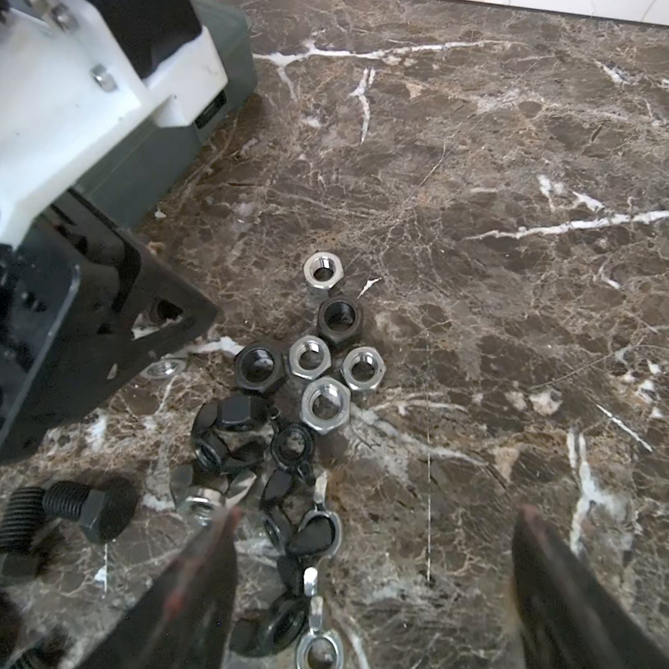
Query: Imagine a barrier running down the left edge of the frame. Which would be nearer to it sideways, the silver nut seen at (326, 396) or the black screw seen at (98, 509)?
Result: The black screw.
Query: Sweeping your eyes across the image from right to left, which do you reach first, the black screw seen at (98, 509) or the black nut seen at (338, 317)?
Result: The black nut.
Query: Which of the silver nut seen at (326, 396) or the black screw seen at (98, 509) leaves more empty space between itself and the bottom of the image?
Result: The silver nut.
